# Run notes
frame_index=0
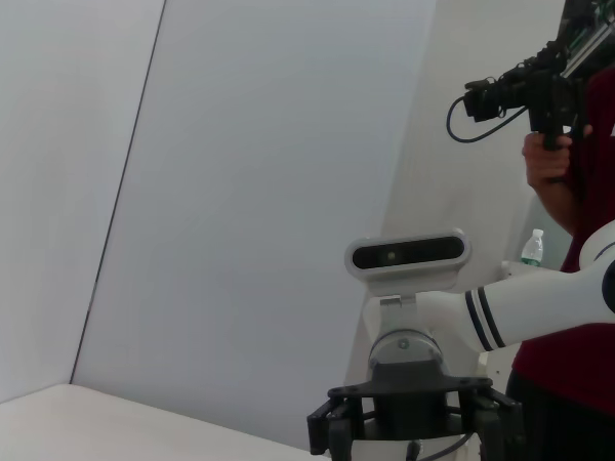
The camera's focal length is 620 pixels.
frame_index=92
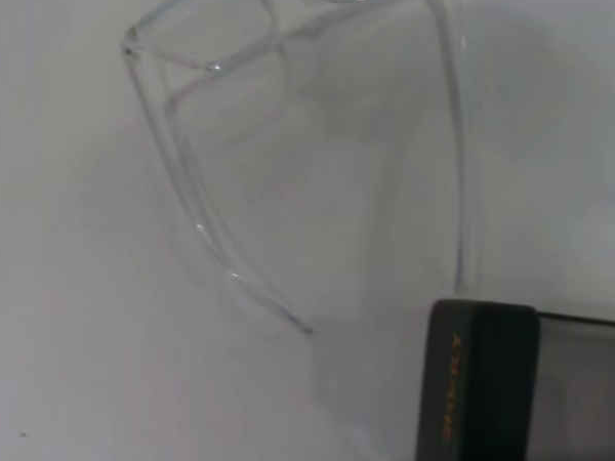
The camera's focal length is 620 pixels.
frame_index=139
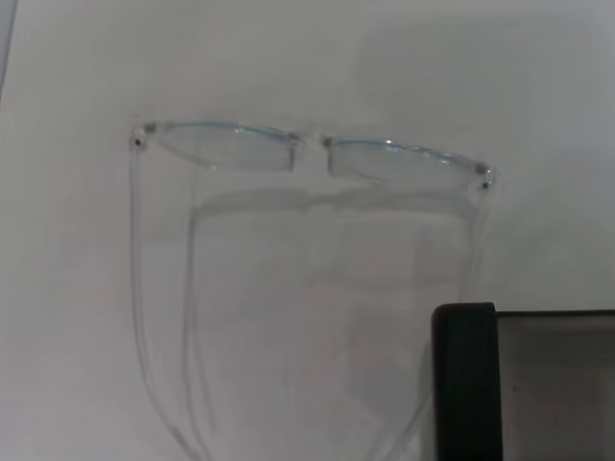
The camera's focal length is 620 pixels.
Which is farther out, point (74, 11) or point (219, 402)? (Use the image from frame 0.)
Point (219, 402)
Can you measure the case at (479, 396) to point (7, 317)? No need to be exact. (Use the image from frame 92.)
28 centimetres
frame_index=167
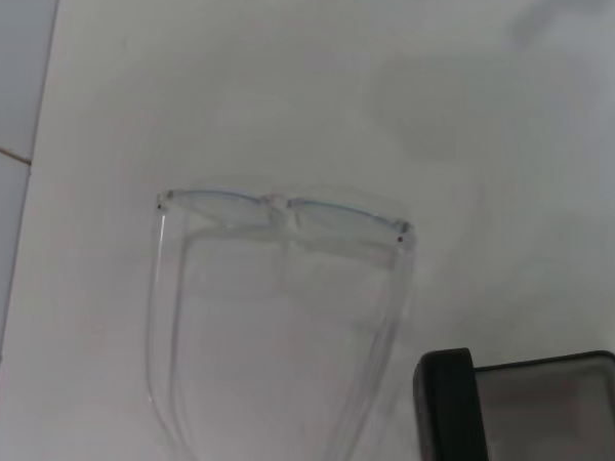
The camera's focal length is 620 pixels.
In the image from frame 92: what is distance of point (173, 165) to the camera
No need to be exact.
32 centimetres
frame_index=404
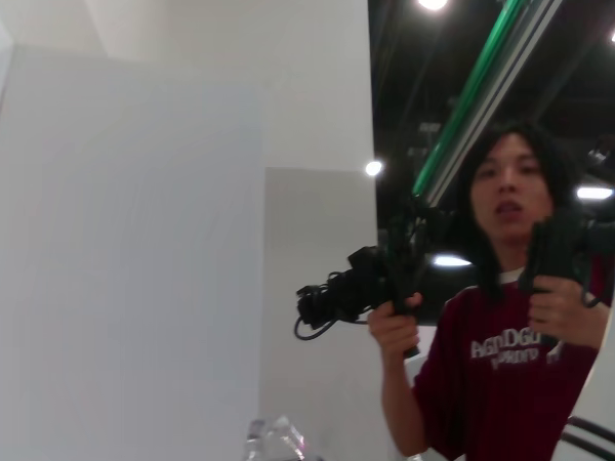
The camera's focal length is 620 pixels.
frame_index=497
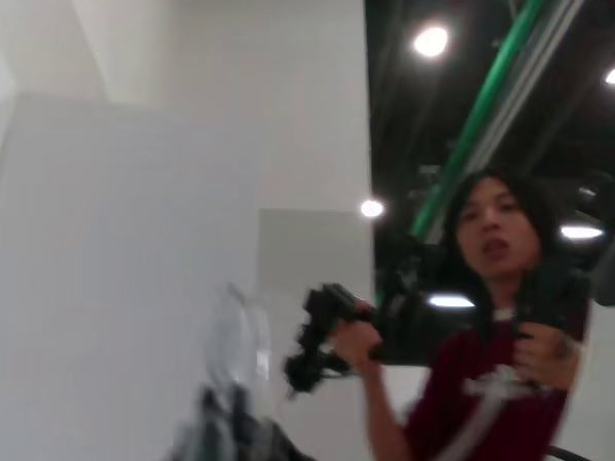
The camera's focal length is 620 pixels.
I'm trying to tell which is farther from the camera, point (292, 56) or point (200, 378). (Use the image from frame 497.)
Point (292, 56)
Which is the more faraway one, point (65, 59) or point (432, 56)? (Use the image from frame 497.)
Point (432, 56)
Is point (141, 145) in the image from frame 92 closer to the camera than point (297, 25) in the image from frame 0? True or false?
True
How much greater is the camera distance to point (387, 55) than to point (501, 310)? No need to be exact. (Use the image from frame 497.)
323 centimetres
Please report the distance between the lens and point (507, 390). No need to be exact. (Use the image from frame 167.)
27 centimetres
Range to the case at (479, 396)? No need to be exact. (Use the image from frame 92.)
18 centimetres
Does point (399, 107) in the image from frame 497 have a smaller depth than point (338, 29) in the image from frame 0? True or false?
False
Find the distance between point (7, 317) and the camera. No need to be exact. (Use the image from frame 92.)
36 centimetres
